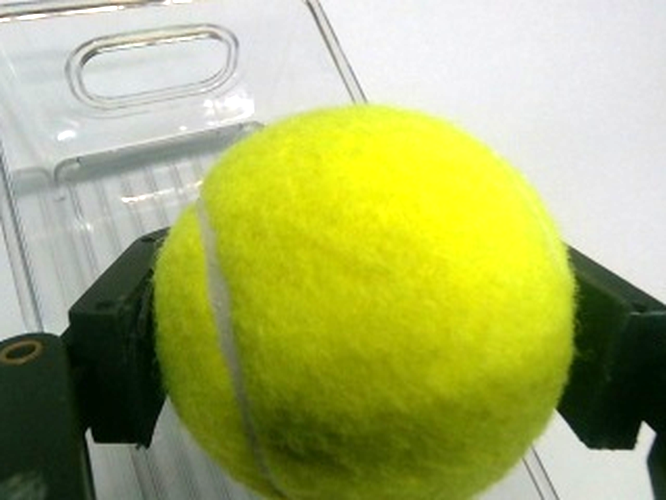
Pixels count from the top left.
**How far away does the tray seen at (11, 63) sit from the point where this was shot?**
Seen from the camera, the tray seen at (11, 63) lies at a depth of 12.5 cm.

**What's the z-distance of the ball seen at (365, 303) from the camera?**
The z-distance from the camera to the ball seen at (365, 303) is 5.0 cm.

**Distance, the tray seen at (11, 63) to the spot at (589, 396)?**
Going straight from the tray seen at (11, 63) to the spot at (589, 396) covers 16.6 cm.

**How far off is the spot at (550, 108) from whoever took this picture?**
The distance from the camera to the spot at (550, 108) is 26.8 cm.

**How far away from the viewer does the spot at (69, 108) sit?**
The spot at (69, 108) lies at roughly 16.3 cm from the camera.

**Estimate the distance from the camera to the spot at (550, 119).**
The spot at (550, 119) has a depth from the camera of 26.5 cm.

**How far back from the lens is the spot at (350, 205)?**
The spot at (350, 205) is at a depth of 5.2 cm.

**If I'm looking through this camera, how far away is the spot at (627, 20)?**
In this image, the depth of the spot at (627, 20) is roughly 31.5 cm.

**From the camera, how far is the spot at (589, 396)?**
The camera sees the spot at (589, 396) at a depth of 8.1 cm.

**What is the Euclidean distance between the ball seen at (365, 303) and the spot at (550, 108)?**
The real-world distance between the ball seen at (365, 303) and the spot at (550, 108) is approximately 26.3 cm.

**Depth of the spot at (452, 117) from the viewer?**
The distance from the camera to the spot at (452, 117) is 24.6 cm.

